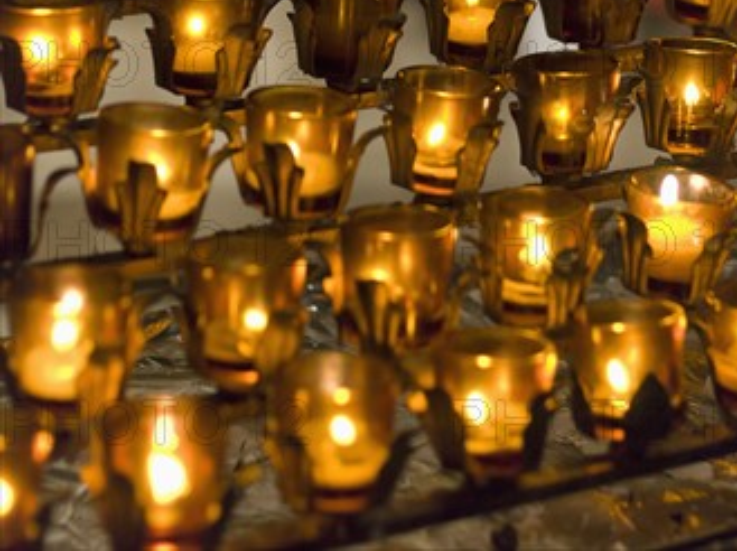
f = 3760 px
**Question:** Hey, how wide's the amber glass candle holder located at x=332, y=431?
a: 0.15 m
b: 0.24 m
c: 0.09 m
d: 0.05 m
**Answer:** d

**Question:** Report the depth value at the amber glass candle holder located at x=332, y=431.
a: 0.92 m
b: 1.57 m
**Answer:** b

